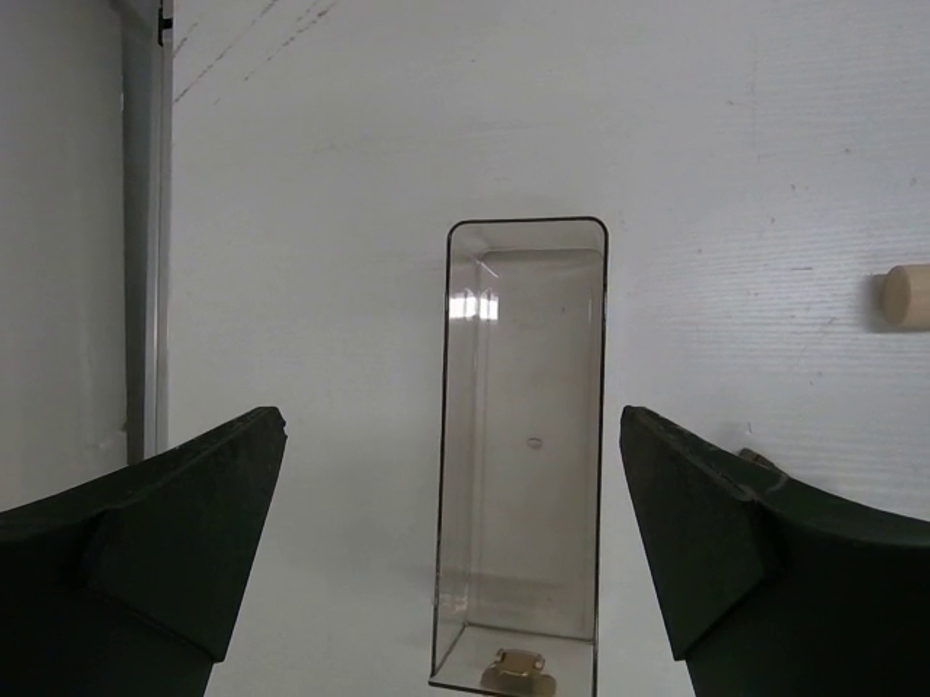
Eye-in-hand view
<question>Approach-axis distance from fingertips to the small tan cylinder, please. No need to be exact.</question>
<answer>4 inches</answer>
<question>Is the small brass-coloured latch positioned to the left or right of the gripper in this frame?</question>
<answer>Right</answer>
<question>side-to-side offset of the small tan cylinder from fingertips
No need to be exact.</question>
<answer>Right: 8 inches</answer>
